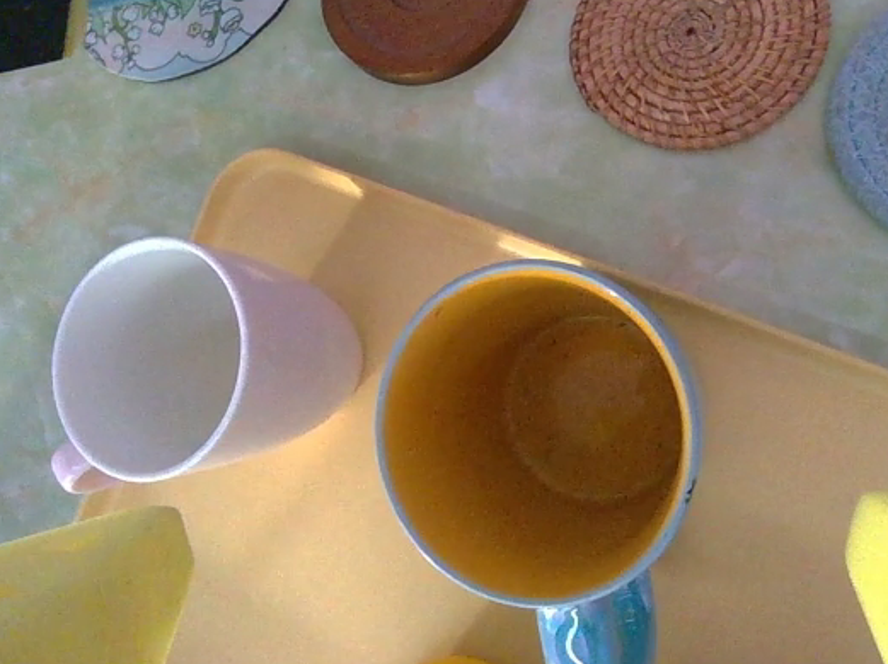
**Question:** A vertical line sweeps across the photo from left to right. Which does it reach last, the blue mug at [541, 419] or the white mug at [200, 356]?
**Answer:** the blue mug

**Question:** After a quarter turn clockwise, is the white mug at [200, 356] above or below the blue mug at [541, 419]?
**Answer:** above

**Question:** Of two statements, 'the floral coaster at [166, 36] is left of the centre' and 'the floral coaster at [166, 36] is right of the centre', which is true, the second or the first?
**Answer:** the first

